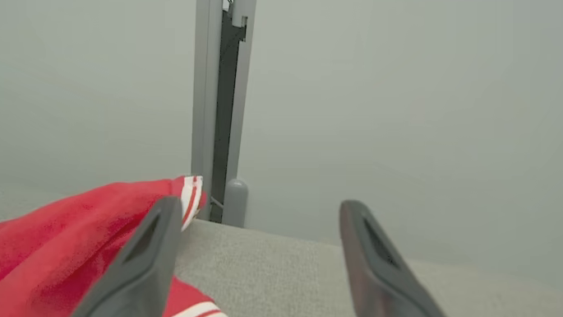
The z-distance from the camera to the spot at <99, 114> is 65 cm.
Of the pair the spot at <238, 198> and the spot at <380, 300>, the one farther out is the spot at <238, 198>.
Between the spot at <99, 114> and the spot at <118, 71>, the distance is 8 cm.
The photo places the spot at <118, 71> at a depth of 63 cm.
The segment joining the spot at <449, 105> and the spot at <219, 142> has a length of 35 cm.
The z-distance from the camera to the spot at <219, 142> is 67 cm.
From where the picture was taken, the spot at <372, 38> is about 59 cm away.
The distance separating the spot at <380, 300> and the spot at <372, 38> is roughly 55 cm.
